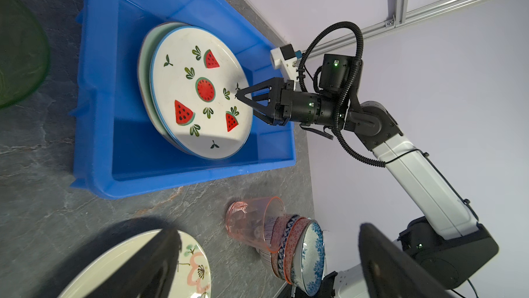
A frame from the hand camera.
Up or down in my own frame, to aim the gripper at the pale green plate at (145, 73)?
up
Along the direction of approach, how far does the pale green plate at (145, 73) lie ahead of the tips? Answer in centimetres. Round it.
19 cm
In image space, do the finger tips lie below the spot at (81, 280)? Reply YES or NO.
NO
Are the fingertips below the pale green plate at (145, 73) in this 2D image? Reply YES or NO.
YES
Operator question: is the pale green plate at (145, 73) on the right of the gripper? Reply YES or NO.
NO
